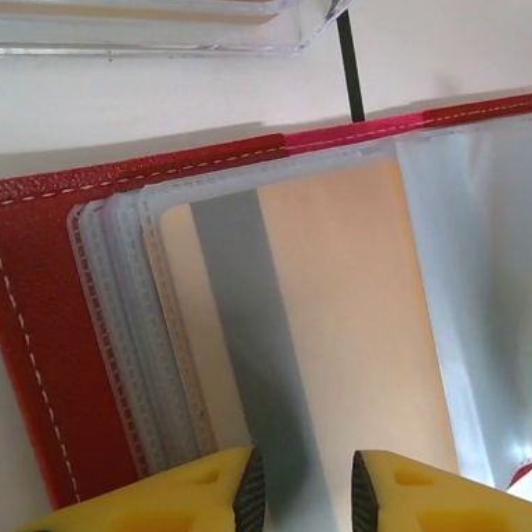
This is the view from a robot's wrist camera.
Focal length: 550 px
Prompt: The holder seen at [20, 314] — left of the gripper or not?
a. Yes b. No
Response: a

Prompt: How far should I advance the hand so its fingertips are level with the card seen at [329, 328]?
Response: 20 mm

